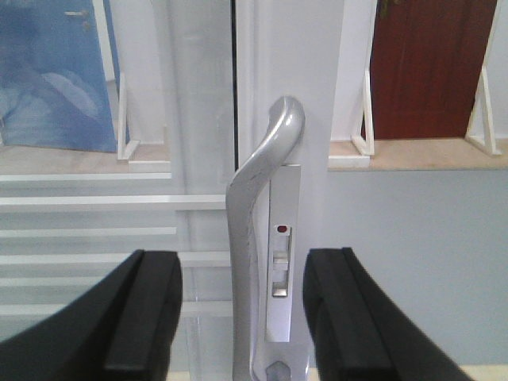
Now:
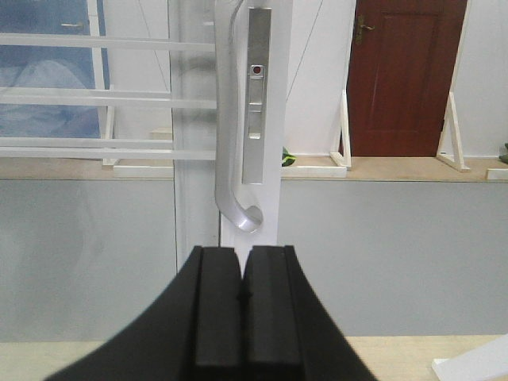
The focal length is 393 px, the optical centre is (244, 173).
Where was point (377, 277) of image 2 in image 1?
[404, 292]
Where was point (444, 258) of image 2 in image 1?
[475, 267]
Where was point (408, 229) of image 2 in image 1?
[436, 231]
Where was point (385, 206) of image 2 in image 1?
[411, 202]
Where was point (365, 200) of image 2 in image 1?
[389, 195]
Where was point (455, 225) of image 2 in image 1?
[486, 224]
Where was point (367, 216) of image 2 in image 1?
[392, 215]
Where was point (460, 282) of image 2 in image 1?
[493, 296]
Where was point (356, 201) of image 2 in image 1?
[380, 196]
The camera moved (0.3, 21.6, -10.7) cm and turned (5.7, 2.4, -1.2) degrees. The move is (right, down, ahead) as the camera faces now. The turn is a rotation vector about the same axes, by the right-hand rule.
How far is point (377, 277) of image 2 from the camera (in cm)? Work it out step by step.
In image 1: (404, 292)
Lens distortion: small
Without the rotation = (404, 292) rotated by (-5.7, -2.4, 1.2) degrees = (388, 337)
Shift in y = 337 - 277 = 60 px
Pixels from centre = 337 - 173 = 164 px
Depth = (focal length * move down - pixels from centre * move ahead) / shift = (393 * 21.6 - 164 * (-10.7)) / 60 = (8488.8 - (-1754.8)) / 60 = 10243.6 / 60 = 170.7 cm
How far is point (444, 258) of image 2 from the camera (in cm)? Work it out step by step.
In image 1: (475, 267)
Lens distortion: small
Without the rotation = (475, 267) rotated by (-5.7, -2.4, 1.2) degrees = (457, 311)
Shift in y = 311 - 258 = 53 px
Pixels from centre = 311 - 173 = 138 px
Depth = (focal length * move down - pixels from centre * move ahead) / shift = (393 * 21.6 - 138 * (-10.7)) / 53 = (8488.8 - (-1476.6)) / 53 = 9965.4 / 53 = 188.0 cm
